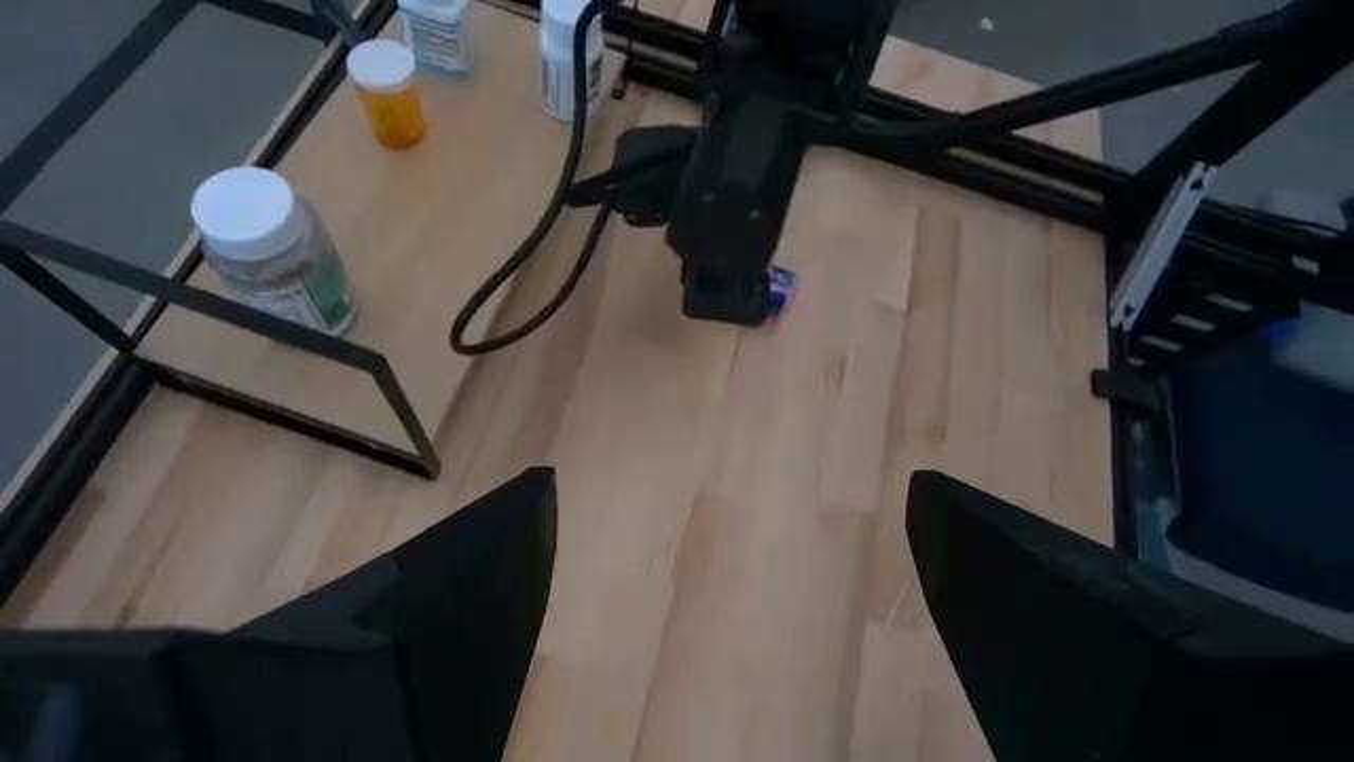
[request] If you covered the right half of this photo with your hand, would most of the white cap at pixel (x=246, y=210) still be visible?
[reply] Yes
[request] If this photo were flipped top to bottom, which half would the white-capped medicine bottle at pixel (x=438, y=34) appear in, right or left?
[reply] Left
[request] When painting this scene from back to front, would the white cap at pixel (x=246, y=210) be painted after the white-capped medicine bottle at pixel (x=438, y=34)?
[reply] Yes
